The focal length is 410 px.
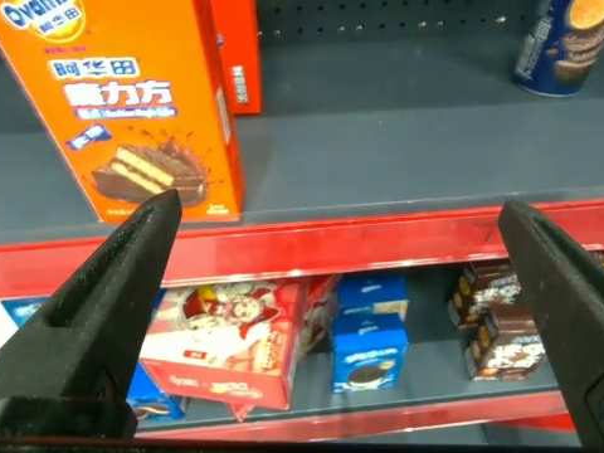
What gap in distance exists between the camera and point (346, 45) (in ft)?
1.524

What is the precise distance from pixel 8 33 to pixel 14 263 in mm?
147

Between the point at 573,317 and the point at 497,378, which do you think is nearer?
the point at 573,317

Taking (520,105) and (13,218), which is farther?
(520,105)

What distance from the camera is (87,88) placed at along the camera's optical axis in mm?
204

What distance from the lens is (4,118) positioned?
35.9 cm

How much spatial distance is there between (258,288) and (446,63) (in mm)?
308

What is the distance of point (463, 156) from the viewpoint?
1.074 ft

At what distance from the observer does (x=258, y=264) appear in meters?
0.277

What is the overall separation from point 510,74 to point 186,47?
1.191ft

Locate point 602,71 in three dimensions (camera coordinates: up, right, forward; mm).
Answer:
(162, 313, 424)

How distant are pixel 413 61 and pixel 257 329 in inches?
12.75

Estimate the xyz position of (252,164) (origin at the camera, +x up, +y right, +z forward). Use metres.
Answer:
(0.048, -0.038, 0.318)

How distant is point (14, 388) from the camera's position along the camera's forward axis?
67 millimetres

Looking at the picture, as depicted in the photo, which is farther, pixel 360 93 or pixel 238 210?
pixel 360 93

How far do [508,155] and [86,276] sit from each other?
1.073ft

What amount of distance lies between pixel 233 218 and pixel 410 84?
24.6 centimetres

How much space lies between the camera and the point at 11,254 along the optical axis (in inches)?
10.31

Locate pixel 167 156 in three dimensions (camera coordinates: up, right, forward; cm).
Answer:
(4.0, -7.6, 23.5)

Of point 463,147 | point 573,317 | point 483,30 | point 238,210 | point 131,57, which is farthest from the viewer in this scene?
point 483,30

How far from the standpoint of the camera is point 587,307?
0.082 m

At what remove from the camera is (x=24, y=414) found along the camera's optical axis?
0.203 feet

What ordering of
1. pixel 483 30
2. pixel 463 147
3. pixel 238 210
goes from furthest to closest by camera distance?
pixel 483 30, pixel 463 147, pixel 238 210
